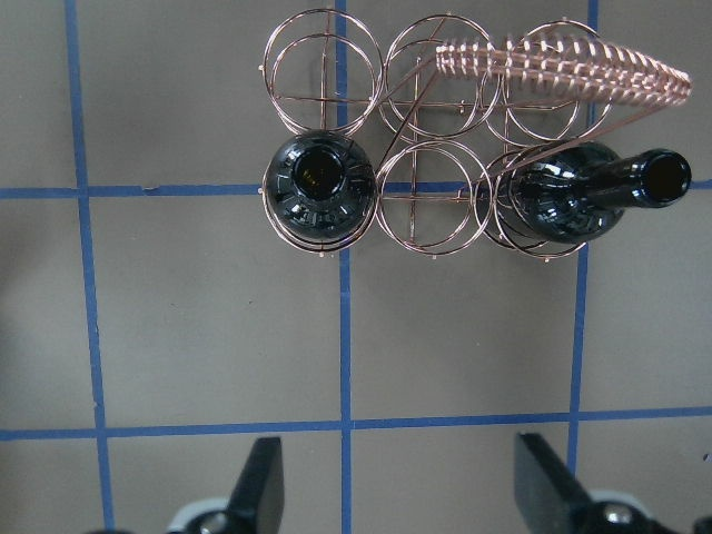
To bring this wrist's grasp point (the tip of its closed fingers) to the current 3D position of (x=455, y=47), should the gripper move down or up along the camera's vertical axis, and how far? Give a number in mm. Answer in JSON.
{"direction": "up", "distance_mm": 136}

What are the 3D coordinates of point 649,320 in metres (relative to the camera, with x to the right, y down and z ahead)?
(0.296, 0.059, 0.530)

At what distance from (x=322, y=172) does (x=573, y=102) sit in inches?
14.01

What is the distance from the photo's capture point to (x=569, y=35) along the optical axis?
489mm

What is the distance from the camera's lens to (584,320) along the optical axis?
526 millimetres

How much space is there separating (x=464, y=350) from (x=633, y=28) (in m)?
0.352

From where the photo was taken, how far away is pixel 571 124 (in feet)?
1.619

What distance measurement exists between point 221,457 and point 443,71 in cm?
46.6

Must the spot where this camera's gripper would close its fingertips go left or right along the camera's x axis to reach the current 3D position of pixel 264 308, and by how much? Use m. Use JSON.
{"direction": "left", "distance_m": 0.108}

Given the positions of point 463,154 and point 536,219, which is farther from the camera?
point 463,154

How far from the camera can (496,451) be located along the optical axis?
0.541 meters

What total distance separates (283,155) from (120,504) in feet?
1.388

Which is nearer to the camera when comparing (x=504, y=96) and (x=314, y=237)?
(x=314, y=237)

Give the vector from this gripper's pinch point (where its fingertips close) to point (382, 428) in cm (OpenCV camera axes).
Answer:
(0.9, 11.0, 37.0)

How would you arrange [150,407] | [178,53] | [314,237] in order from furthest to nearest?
1. [150,407]
2. [178,53]
3. [314,237]

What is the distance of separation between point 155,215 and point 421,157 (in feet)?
0.850

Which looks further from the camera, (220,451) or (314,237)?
(220,451)

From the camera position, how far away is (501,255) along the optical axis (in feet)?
1.678

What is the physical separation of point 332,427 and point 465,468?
0.149m

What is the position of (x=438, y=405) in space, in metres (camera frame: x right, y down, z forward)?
(0.079, 0.146, 0.530)

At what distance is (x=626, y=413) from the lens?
0.543m

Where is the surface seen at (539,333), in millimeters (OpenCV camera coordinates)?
(180, 71, 525)

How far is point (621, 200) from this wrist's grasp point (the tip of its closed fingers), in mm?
195

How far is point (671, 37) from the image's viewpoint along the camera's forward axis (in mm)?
491

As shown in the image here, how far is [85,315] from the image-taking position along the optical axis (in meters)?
0.497

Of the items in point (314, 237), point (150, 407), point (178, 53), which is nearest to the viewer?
point (314, 237)

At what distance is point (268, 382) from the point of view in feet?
1.695
